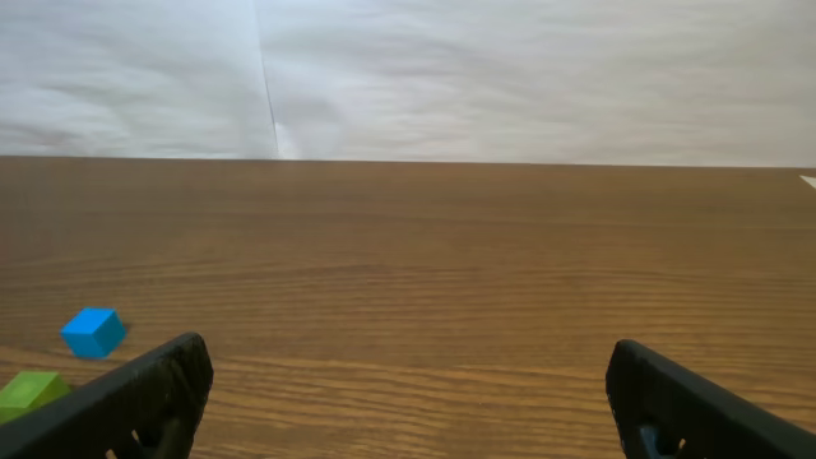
Work out how far left or right the blue cube @ column 93, row 330 is from the claw. I need it in metres.
0.238 metres left
How far forward until the jaws are level with the blue cube @ column 93, row 330, in metres?
0.162 metres
